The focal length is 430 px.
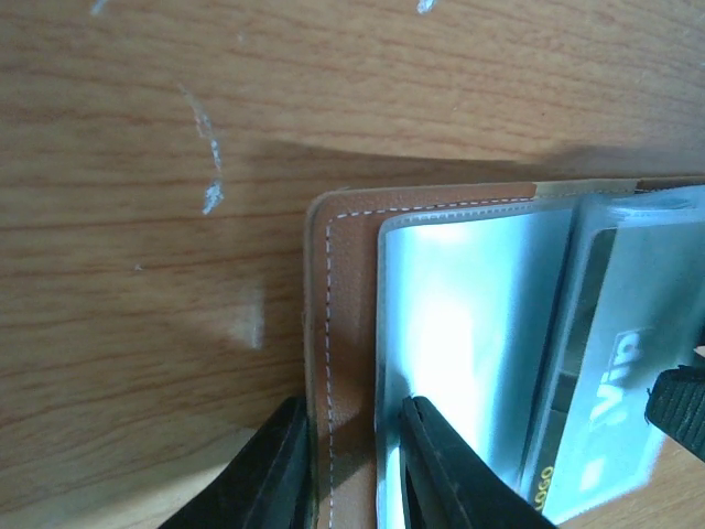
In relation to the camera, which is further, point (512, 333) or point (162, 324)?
point (512, 333)

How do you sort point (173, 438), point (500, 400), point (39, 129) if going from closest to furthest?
1. point (39, 129)
2. point (173, 438)
3. point (500, 400)

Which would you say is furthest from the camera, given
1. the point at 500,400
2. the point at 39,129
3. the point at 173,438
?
the point at 500,400

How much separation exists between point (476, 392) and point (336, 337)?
4.6 centimetres

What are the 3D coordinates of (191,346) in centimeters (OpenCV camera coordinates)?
(-3.0, 1.5, 8.0)

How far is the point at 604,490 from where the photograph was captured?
0.425 feet

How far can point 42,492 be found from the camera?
7.6 cm

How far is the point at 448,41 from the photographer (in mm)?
84

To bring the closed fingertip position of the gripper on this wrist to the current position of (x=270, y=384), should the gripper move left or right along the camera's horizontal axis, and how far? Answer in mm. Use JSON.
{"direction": "left", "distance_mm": 18}

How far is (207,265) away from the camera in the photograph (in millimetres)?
77

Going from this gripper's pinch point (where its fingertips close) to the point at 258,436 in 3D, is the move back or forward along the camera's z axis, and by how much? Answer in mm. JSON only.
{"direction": "back", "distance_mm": 22}

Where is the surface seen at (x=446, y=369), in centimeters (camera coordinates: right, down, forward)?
(2.2, 2.3, 9.7)

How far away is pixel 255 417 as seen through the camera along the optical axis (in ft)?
0.30

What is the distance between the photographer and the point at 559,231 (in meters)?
0.10

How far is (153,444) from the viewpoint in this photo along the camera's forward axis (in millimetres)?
83

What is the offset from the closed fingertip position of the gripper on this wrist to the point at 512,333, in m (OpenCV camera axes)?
(0.038, -0.018, 0.009)

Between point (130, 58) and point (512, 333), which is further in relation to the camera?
point (512, 333)

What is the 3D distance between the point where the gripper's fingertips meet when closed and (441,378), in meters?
0.02

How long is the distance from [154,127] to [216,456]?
2.62 inches

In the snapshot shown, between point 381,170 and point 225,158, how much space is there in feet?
0.10

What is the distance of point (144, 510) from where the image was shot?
0.286ft

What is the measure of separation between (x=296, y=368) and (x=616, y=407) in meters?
0.09

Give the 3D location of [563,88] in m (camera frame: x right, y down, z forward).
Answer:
(0.051, -0.042, 0.101)

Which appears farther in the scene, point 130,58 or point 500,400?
point 500,400

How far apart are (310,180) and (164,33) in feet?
0.11

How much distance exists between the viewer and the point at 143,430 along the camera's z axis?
0.267 ft

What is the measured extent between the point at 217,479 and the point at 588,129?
114mm
